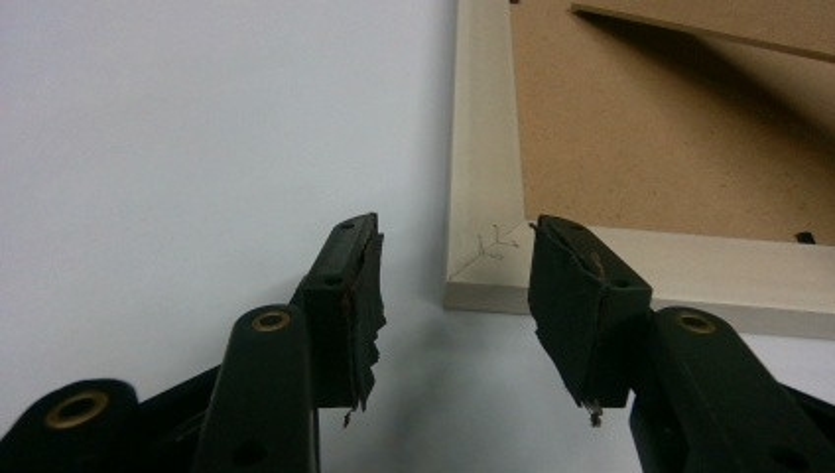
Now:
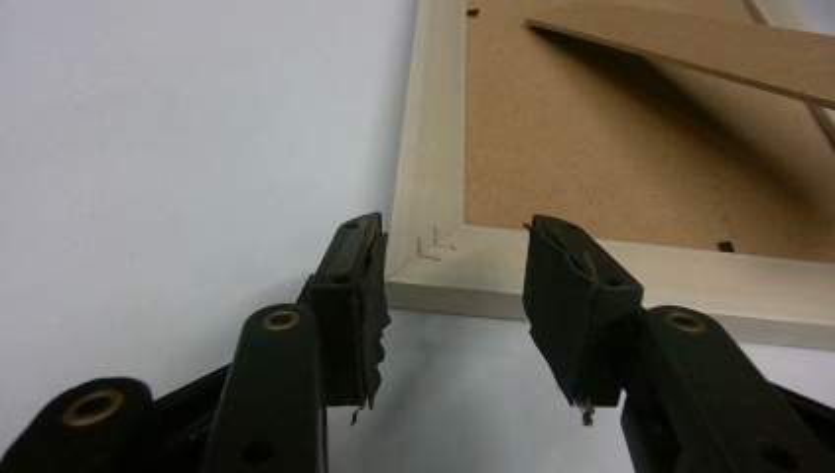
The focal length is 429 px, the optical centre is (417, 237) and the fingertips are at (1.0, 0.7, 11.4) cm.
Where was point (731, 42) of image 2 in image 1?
[805, 17]
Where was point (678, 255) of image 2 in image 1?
[754, 245]
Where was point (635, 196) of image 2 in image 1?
[701, 186]
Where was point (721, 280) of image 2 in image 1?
[804, 274]
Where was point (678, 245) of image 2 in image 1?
[752, 237]
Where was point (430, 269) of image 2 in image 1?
[493, 267]
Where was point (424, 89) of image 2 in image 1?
[473, 81]
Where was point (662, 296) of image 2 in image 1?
[740, 293]
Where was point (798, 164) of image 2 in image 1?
out of view
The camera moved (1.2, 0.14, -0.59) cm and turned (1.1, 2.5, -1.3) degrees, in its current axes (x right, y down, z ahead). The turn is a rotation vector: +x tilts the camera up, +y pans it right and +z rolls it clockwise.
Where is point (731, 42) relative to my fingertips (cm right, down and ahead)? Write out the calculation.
In image 1: (805, 17)
Lens distortion: small
Corrected for the turn = (805, 17) rotated by (-1.1, -2.5, 1.3) degrees = (773, 43)
Shift in x = 773 - 731 = 42 px
Pixels from centre = 773 - 417 = 356 px
Depth = (focal length * move right - pixels from centre * move ahead) / shift = (429 * 1.2 - 356 * (-0.59)) / 42 = (514.8 - (-210.04)) / 42 = 724.84 / 42 = 17.3 cm
Right of the camera = (x - centre x) * depth / focal length = (731 - 417) * 17.3 / 429 = 12.7 cm
Down from the camera = (y - centre y) * depth / focal length = (42 - 237) * 17.3 / 429 = -7.9 cm
From the fingertips = (right, down, depth) - fingertips = (12.7, -7.9, 17.3) - (1.0, 0.7, 11.4) = (11.7, -8.6, 5.9) cm
Between the fingers? no
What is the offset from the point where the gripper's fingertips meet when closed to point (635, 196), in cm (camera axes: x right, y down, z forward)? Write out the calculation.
In image 1: (701, 186)
Lens distortion: small
Corrected for the turn = (701, 186) rotated by (-1.1, -2.5, 1.3) degrees = (675, 202)
Shift in x = 675 - 635 = 40 px
Pixels from centre = 675 - 417 = 258 px
Depth = (focal length * move right - pixels from centre * move ahead) / shift = (429 * 1.2 - 258 * (-0.59)) / 40 = (514.8 - (-152.22)) / 40 = 667.02 / 40 = 16.7 cm
Right of the camera = (x - centre x) * depth / focal length = (635 - 417) * 16.7 / 429 = 8.5 cm
Down from the camera = (y - centre y) * depth / focal length = (196 - 237) * 16.7 / 429 = -1.6 cm
From the fingertips = (right, down, depth) - fingertips = (8.5, -1.6, 16.7) - (1.0, 0.7, 11.4) = (7.5, -2.3, 5.3) cm
Between the fingers? no
